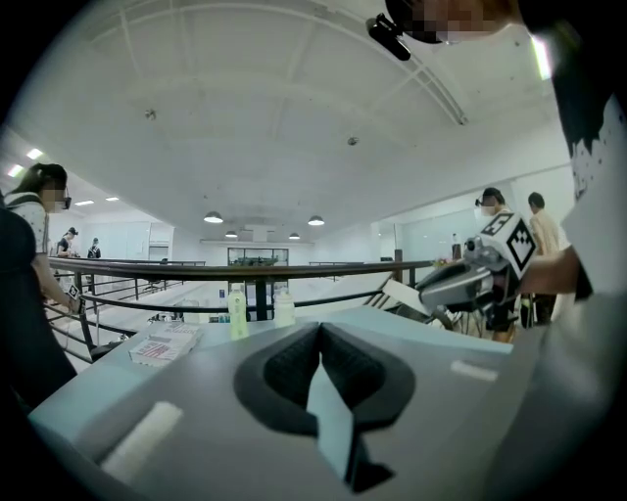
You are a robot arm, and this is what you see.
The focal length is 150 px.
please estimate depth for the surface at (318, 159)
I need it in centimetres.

about 358.9 centimetres

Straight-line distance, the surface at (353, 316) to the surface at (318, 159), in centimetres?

about 397.0 centimetres

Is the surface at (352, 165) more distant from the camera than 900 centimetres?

no

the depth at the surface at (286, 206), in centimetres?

about 629.0 centimetres

